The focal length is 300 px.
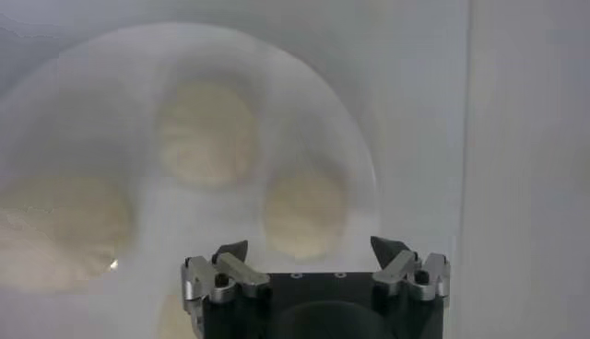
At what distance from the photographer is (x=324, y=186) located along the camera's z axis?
30.3cm

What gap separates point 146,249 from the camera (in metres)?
0.244

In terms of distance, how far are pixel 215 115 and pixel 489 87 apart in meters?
0.321

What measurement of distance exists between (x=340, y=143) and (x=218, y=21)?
0.516ft

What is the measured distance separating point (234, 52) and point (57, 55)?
0.130 metres

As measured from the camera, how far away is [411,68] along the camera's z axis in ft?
1.144

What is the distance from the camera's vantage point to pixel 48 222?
21.9 centimetres

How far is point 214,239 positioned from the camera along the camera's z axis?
264 millimetres

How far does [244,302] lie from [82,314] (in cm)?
16.6

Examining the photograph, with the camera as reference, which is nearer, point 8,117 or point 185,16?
point 8,117

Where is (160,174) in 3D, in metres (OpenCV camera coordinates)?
(-0.112, -0.001, 0.247)

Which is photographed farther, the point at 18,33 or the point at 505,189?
the point at 505,189

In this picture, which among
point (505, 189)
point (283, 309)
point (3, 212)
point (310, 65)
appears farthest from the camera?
point (505, 189)

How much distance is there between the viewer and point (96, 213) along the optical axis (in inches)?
9.08

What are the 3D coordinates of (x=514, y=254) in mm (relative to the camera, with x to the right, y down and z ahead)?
(243, 89, 336)

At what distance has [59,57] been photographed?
8.71 inches

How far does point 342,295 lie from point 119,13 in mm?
261

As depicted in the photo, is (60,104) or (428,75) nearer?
(60,104)

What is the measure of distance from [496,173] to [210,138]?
0.322 meters

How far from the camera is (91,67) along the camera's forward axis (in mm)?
225

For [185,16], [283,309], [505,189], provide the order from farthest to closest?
[505,189]
[185,16]
[283,309]

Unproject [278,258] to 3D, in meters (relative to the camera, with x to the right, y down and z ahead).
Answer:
(-0.017, 0.079, 0.287)

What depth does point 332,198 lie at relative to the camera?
0.306 metres
